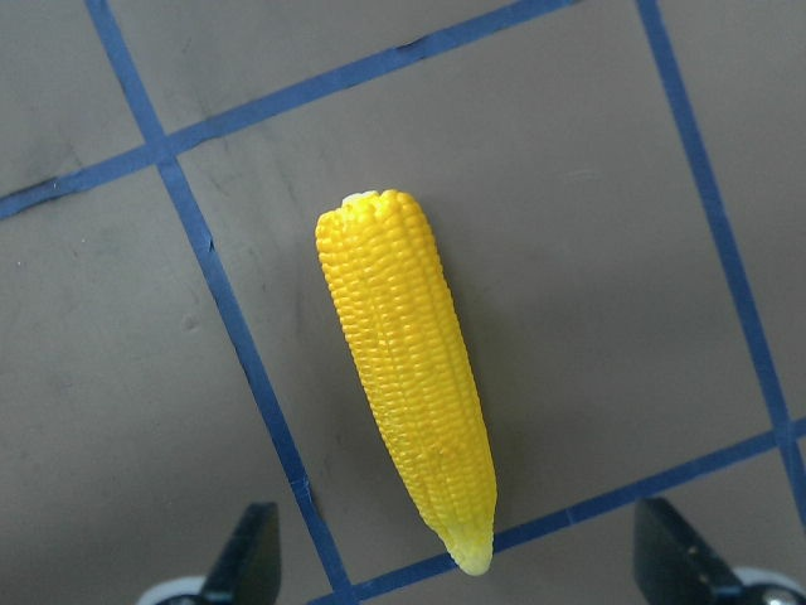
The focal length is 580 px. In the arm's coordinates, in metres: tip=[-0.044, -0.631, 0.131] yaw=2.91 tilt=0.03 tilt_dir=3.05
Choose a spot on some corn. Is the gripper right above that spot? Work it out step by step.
Corn: at (375, 246)
Where the gripper would land: (429, 422)
Gap right in the picture ~ -0.021 m
Gap up in the picture ~ 0.073 m
Picture right, in the arm's axes = (cos(yaw), sin(yaw)) = (cos(2.91), sin(2.91)) = (-0.973, 0.230)
Picture up, in the arm's axes = (-sin(yaw), cos(yaw)) = (-0.230, -0.973)
Move = gap right * picture right + gap up * picture up = -0.021 * (-0.973, 0.230) + 0.073 * (-0.230, -0.973) = (0.004, -0.076) m
Target = tip + move = (-0.044, -0.631) + (0.004, -0.076) = (-0.040, -0.707) m
Distance to move = sqrt(0.004**2 + (-0.076)**2) = 0.076 m
Lined up (within 0.02 m)? 0.076 >= 0.02, so no
